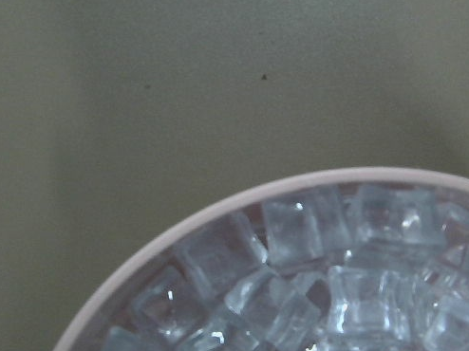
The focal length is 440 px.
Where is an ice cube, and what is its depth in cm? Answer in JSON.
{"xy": [221, 252], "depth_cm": 13.7}
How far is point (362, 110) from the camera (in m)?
0.210
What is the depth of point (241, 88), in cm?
20.9
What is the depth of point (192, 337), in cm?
15.2
